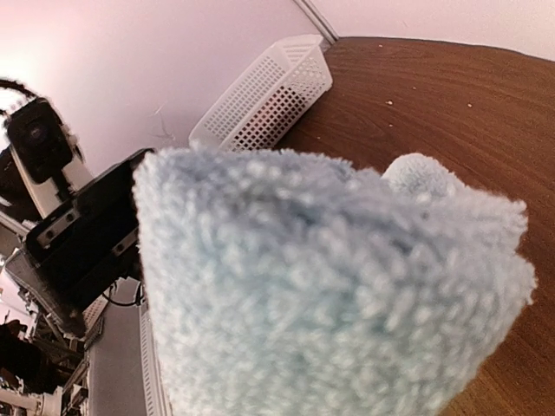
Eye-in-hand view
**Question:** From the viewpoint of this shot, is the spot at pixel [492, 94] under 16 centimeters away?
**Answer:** No.

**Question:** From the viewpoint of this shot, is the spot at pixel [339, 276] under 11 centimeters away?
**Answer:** Yes.

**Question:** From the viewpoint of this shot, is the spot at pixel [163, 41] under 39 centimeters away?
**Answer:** No.

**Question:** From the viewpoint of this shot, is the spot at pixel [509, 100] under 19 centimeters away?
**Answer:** No.

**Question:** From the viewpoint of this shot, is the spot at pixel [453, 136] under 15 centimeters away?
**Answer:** No.

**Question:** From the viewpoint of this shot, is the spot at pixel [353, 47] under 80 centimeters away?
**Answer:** Yes.

